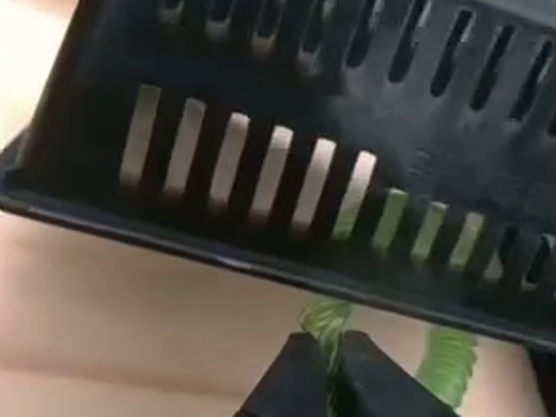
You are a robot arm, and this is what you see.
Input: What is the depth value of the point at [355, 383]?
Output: About 8.3cm
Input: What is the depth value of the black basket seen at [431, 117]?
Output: About 10.4cm
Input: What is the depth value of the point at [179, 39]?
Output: About 9.9cm
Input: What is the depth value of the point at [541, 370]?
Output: About 19.0cm
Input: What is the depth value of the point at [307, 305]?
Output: About 16.7cm
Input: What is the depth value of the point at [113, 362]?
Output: About 13.6cm
